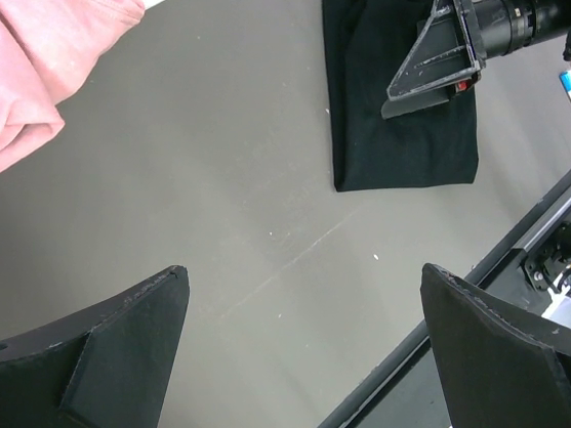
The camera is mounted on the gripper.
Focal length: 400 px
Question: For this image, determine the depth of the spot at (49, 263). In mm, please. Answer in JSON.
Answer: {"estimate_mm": 360}

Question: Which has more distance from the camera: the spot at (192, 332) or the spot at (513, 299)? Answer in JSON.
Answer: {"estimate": "spot at (513, 299)"}

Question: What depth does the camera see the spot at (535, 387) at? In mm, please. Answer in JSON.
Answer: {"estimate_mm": 72}

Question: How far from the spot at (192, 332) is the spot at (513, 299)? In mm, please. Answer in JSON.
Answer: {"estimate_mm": 478}

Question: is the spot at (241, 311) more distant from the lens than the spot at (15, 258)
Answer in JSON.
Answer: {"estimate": true}

